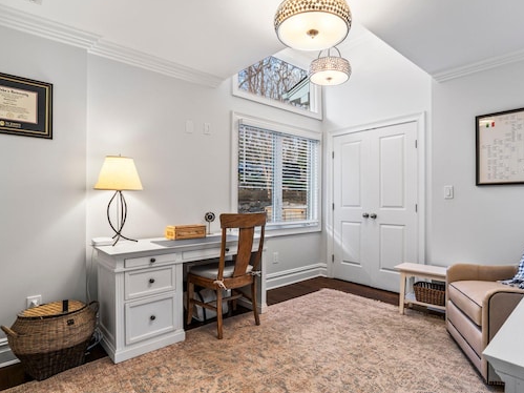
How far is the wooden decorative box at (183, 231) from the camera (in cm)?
279.1
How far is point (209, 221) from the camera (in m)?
3.161
